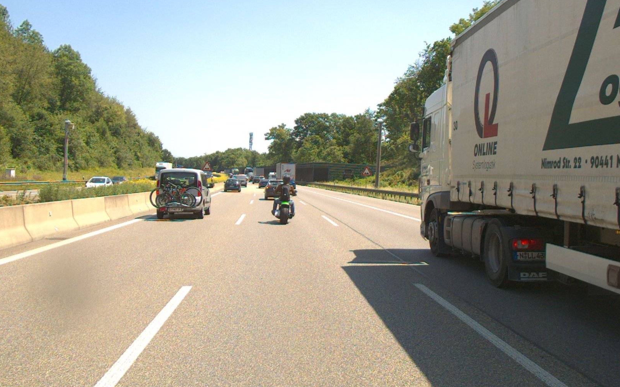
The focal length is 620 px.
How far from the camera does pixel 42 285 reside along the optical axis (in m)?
8.71

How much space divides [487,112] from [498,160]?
2.86ft

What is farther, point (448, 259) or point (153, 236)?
point (153, 236)

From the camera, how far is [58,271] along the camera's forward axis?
10072mm

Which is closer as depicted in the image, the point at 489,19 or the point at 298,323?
the point at 298,323

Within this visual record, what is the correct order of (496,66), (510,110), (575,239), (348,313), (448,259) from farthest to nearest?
(448,259) → (496,66) → (510,110) → (575,239) → (348,313)

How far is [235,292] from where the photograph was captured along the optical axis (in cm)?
847

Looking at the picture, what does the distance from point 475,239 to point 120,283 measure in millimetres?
5811

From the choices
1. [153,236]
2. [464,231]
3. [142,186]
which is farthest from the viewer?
[142,186]

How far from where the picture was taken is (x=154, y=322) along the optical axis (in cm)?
655

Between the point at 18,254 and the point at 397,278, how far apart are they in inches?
299

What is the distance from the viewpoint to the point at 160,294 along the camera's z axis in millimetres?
8176

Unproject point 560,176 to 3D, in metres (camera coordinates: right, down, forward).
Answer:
(2.95, -0.19, 7.41)

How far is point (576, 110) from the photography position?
694cm

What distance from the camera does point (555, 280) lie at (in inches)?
325

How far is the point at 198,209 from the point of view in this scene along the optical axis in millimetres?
22391

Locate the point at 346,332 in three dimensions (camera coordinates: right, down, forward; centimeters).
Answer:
(37, 135, 634)

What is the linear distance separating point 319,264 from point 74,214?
31.2 ft

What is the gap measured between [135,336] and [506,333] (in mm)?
3746

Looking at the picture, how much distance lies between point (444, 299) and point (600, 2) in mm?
3868

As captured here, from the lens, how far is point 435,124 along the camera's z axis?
13.7 meters

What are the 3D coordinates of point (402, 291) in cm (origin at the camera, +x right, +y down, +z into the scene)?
(128, 130, 868)

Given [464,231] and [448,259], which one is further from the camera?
[448,259]
